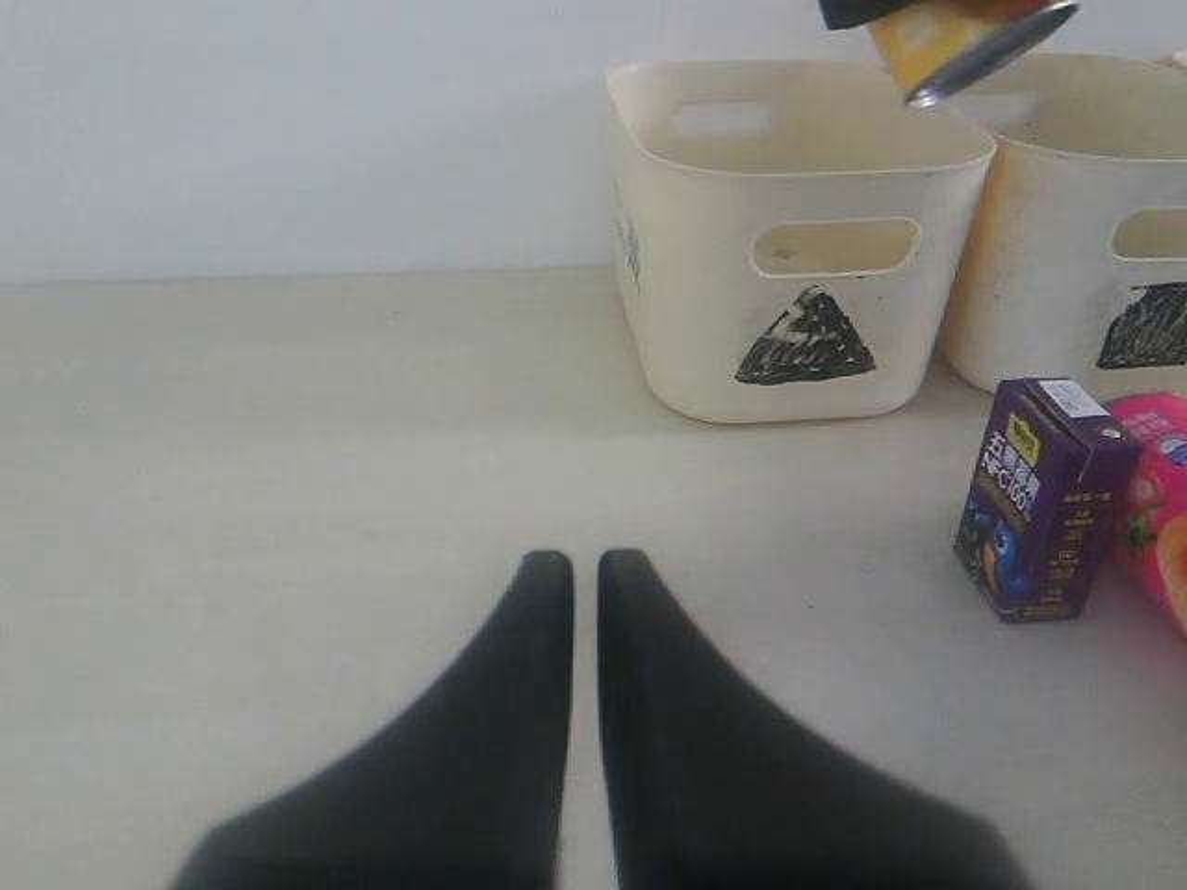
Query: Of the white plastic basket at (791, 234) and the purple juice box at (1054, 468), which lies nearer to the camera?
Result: the purple juice box
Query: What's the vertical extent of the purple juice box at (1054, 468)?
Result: 4 inches
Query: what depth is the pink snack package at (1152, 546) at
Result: 14 inches
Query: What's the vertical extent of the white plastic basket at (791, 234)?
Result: 6 inches
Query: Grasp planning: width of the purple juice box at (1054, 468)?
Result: 2 inches
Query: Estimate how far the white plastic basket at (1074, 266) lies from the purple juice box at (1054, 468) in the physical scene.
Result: 7 inches
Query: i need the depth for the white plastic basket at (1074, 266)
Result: 18 inches
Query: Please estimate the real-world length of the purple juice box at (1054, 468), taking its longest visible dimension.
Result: 4 inches
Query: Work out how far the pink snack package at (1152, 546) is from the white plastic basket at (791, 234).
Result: 9 inches
